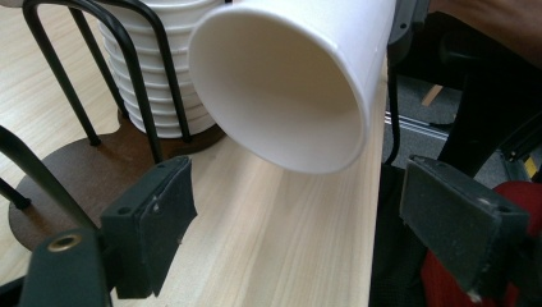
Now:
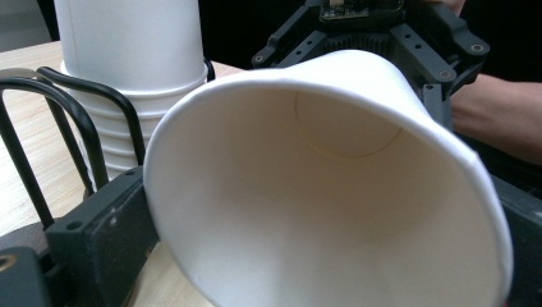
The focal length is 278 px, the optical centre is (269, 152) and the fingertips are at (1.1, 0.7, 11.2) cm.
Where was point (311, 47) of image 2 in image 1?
out of view
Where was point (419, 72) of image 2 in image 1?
out of view
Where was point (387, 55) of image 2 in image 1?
out of view
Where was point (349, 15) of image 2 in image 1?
out of view
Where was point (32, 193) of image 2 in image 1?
[77, 111]
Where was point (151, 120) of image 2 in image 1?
[178, 35]
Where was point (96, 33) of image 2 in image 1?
out of view
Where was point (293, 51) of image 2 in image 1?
out of view
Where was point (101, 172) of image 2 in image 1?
[141, 90]
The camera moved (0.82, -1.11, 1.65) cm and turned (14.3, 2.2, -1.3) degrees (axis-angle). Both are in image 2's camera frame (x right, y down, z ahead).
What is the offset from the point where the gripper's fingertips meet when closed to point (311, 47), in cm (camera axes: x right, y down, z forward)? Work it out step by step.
Match in image 1: out of view, so can't triangulate
Estimated depth ≈ 16.2 cm
Right of the camera = (x - centre x) · depth / focal length = (311 - 269) · 16.2 / 278 = 2.4 cm
Down from the camera = (y - centre y) · depth / focal length = (47 - 152) · 16.2 / 278 = -6.1 cm
From the fingertips = (right, down, depth) - fingertips = (2.4, -6.1, 16.2) - (1.1, 0.7, 11.2) = (1.3, -6.8, 5.0) cm
Between the fingers? no
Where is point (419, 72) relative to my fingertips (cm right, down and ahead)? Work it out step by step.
Match in image 1: out of view, so can't triangulate
Estimated depth ≈ 14.3 cm
Right of the camera = (x - centre x) · depth / focal length = (419 - 269) · 14.3 / 278 = 7.7 cm
Down from the camera = (y - centre y) · depth / focal length = (72 - 152) · 14.3 / 278 = -4.1 cm
From the fingertips = (right, down, depth) - fingertips = (7.7, -4.1, 14.3) - (1.1, 0.7, 11.2) = (6.6, -4.8, 3.1) cm
Between the fingers? no
